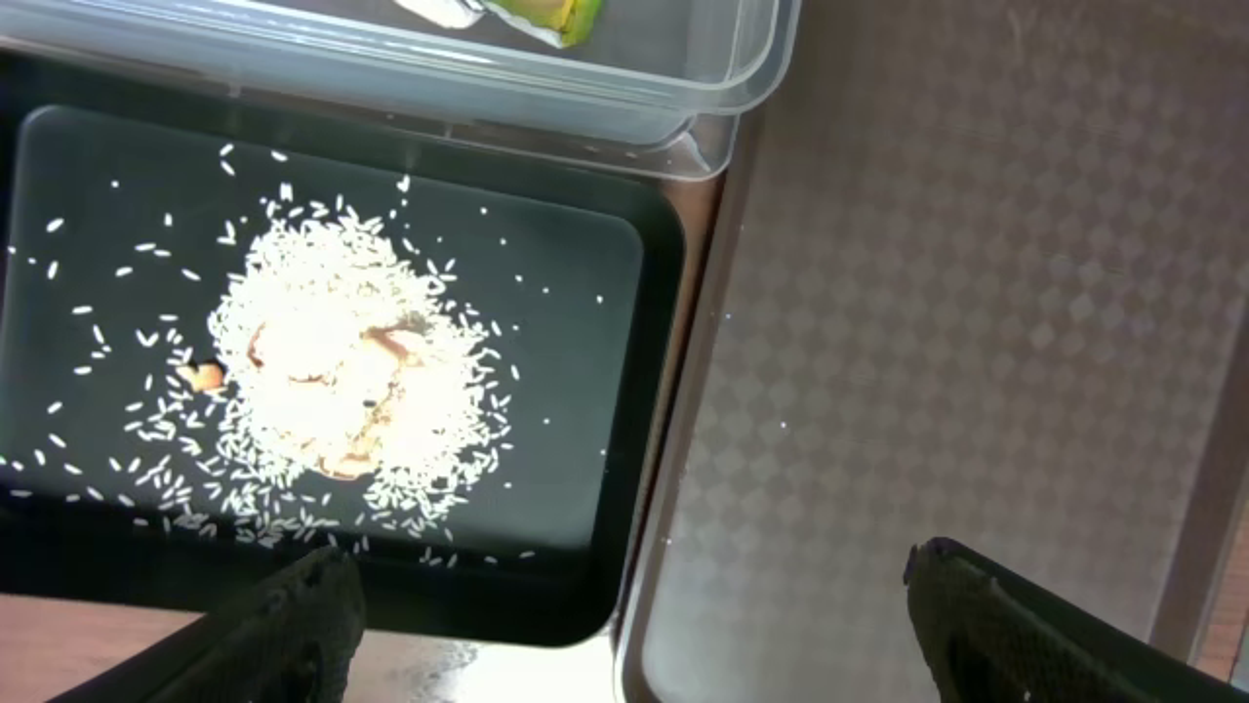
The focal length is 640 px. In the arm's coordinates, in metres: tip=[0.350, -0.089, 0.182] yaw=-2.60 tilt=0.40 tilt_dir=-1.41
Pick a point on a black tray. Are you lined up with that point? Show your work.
Black tray: at (102, 129)
Where the gripper would land: (561, 393)
Offset right in the image ≈ -0.180 m
Offset up in the image ≈ 0.107 m
Image right, in the arm's axes = (cos(yaw), sin(yaw)) = (cos(-2.60), sin(-2.60)) = (-0.857, -0.516)
Image up, in the arm's axes = (-sin(yaw), cos(yaw)) = (0.516, -0.857)
Move = offset right × image right + offset up × image up = -0.180 × (-0.857, -0.516) + 0.107 × (0.516, -0.857) = (0.209, 0.001) m
Target = tip + move = (0.350, -0.089) + (0.209, 0.001) = (0.559, -0.088) m
Length of the move = √(0.209² + 0.001²) = 0.209 m
Lined up (within 0.02 m)? 0.209 ≥ 0.02, so no
